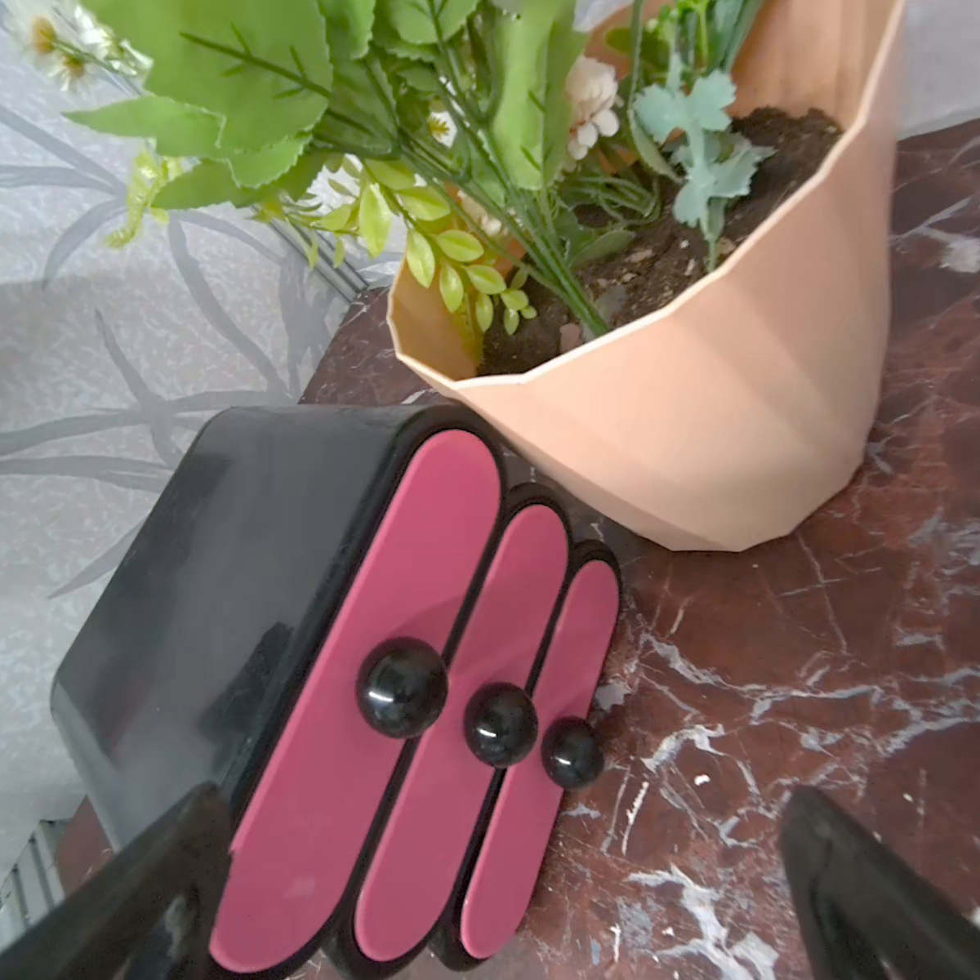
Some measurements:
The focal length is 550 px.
Operator: What's the minimum gripper opening that fits around one of the knobs?
Robot: Roughly 1.1 in
